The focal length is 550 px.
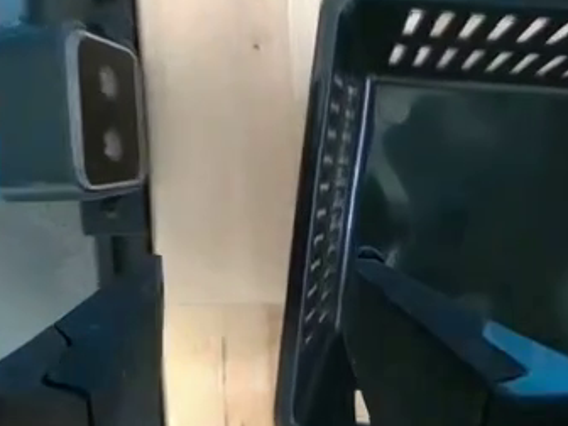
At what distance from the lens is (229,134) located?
0.19 metres

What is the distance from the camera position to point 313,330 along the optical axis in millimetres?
154

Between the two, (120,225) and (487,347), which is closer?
(487,347)

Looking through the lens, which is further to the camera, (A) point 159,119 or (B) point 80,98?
(A) point 159,119

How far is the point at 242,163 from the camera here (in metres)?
0.19

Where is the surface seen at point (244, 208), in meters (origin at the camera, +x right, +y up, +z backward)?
(-0.014, 0.002, -0.189)

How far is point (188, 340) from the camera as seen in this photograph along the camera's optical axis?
0.643 ft

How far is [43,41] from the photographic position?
13.5 centimetres

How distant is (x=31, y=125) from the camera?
0.446ft

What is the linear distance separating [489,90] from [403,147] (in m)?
0.03

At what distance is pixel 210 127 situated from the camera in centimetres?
18.6

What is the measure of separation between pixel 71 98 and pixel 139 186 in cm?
5.7

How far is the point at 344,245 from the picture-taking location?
0.591 ft

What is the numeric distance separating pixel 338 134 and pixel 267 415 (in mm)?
105

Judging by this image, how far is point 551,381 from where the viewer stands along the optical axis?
6.6 cm

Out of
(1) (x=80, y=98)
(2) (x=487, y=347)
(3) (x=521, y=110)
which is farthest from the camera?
(3) (x=521, y=110)

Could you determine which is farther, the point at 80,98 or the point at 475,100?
the point at 475,100

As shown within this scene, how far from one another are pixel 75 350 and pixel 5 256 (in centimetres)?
111.2

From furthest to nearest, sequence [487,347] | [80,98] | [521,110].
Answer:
[521,110], [80,98], [487,347]

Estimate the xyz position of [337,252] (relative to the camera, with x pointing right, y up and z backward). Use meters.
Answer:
(0.015, -0.012, -0.174)

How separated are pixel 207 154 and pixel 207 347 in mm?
68

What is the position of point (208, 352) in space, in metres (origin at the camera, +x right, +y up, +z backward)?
(-0.027, -0.049, -0.196)
